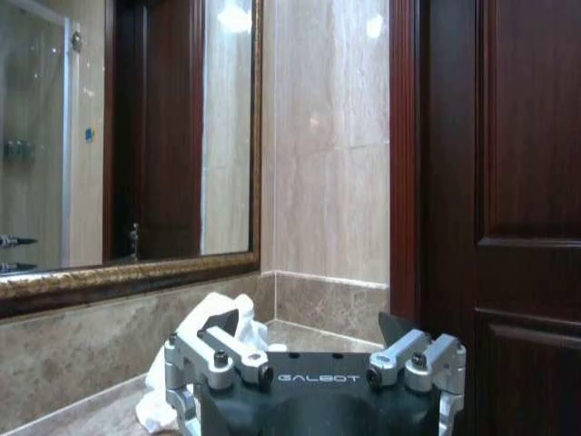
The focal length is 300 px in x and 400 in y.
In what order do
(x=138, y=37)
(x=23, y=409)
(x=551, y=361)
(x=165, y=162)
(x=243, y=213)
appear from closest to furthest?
(x=23, y=409)
(x=551, y=361)
(x=243, y=213)
(x=165, y=162)
(x=138, y=37)

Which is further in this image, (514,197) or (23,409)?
(514,197)

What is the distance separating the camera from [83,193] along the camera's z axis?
1.693 metres

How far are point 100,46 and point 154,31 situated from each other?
33.0cm

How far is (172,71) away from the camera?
146.9cm

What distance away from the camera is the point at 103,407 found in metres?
0.508

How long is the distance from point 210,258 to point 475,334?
2.300ft

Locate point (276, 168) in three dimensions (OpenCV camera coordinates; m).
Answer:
(-0.062, -0.134, 1.015)

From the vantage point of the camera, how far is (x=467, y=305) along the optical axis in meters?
0.784

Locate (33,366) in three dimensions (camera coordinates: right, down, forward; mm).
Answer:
(-409, 170, 465)

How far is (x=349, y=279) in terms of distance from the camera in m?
0.854

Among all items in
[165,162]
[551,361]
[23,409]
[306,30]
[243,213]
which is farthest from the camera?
[165,162]

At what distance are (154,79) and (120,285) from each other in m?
1.244

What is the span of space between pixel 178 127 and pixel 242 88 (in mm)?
497

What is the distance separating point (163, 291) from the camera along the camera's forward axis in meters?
0.650

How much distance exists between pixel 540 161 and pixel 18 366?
42.25 inches

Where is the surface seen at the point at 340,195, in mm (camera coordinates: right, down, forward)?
(136, -57, 883)

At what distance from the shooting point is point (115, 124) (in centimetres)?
155.0

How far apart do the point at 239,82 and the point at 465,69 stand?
29.15 inches

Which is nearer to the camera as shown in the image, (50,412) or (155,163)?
(50,412)

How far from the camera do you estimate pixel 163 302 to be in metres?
0.650

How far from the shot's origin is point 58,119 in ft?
6.114

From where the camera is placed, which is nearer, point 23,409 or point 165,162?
point 23,409
